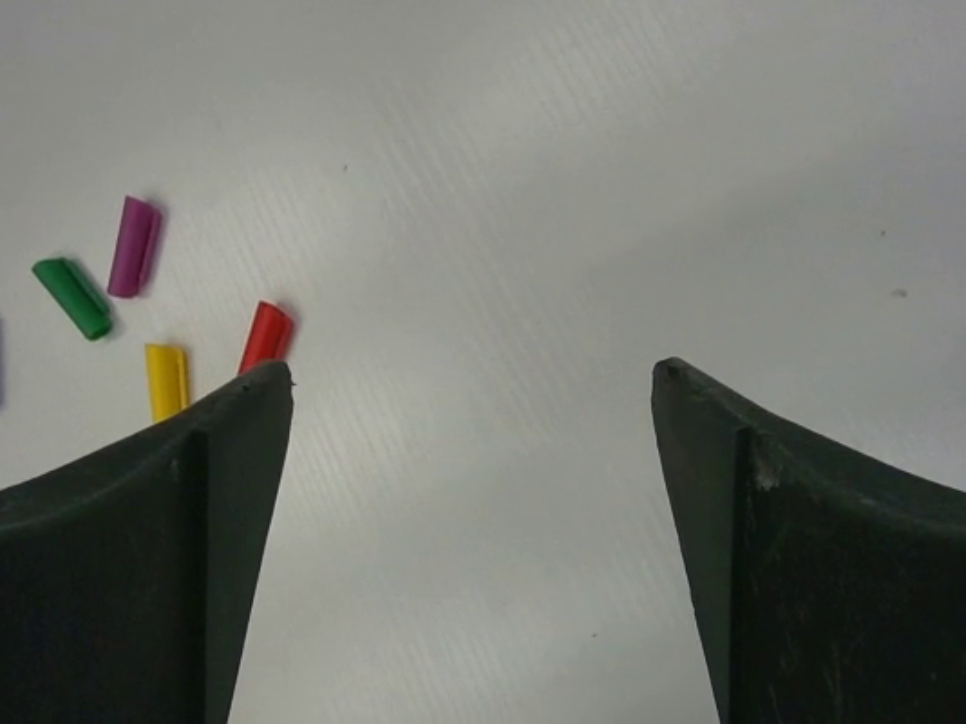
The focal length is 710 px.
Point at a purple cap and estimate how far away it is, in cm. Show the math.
Location: (140, 227)
Endpoints: (125, 298), (144, 202)
Span in the image = √((144 − 125)² + (298 − 202)²) = 98 px
Actual span ≈ 4.1 cm
Distance = focal length × actual span / span in the image = 710 × 4.1 / 98 = 29.7 cm
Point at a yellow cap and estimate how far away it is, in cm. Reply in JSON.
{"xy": [163, 357], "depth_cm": 28.8}
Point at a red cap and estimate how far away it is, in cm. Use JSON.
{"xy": [272, 326], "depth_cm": 27.5}
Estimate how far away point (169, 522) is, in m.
0.091
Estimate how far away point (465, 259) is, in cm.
26.4
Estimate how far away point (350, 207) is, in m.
0.275
